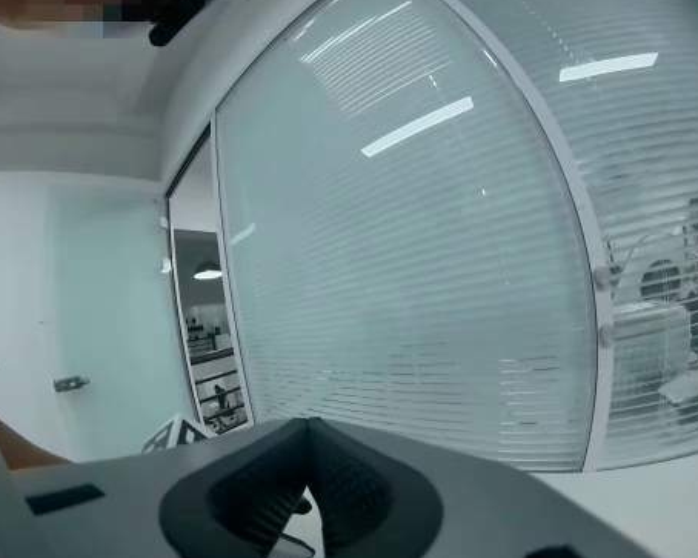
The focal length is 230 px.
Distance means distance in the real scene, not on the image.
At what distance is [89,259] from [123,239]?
0.929ft

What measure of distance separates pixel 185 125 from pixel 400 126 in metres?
1.514

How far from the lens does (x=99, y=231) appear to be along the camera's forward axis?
106.6 centimetres

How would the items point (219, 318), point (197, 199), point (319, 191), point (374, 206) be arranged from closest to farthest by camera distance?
point (374, 206), point (319, 191), point (197, 199), point (219, 318)

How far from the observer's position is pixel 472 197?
43.9 centimetres

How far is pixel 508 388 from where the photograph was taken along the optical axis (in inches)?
15.58

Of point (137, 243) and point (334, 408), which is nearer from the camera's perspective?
point (334, 408)

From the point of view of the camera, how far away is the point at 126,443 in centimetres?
91.0

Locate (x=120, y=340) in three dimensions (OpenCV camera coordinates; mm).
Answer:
(-1519, 384, 1071)

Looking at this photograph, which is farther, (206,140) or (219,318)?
(219,318)

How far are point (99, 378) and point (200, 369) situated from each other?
791 mm

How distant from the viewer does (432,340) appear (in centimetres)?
48.1

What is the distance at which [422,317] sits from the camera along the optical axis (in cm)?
49.5

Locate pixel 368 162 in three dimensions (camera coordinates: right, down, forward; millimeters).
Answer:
(53, -287, 557)

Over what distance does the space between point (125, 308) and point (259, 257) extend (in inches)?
49.83

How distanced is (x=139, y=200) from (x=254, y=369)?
64.37 inches

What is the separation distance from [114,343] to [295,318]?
1458 millimetres

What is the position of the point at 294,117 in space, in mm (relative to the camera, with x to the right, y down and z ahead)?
(-159, -537, 685)

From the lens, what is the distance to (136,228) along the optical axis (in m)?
1.270

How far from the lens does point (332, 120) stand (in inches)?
23.90

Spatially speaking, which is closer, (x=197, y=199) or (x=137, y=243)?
(x=137, y=243)

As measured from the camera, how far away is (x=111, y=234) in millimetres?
1132

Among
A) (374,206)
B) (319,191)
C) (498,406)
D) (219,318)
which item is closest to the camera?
(498,406)
